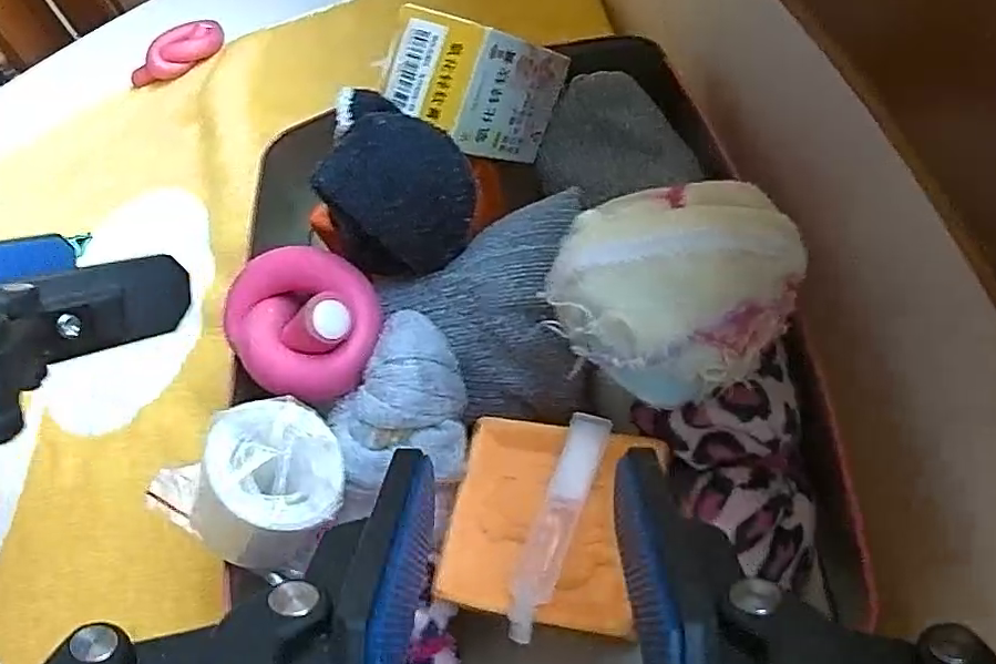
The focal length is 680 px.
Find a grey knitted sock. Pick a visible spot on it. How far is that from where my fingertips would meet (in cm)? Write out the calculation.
Where the fingertips would meet: pixel (538, 463), depth ≈ 12.9 cm
Grey knitted sock: pixel (611, 144), depth ≈ 23.7 cm
Ahead = object depth - fingertip depth = 23.7 - 12.9 = 10.8 cm
Right of the fingertips ≈ 2.7 cm
Down from the fingertips ≈ -8.3 cm
Straight-line distance = √(ahead² + right² + down²) = √(10.8² + 2.7² + (-8.3)²) = 13.9 cm
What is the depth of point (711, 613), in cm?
7.5
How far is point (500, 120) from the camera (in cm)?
22.6
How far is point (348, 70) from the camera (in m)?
0.366
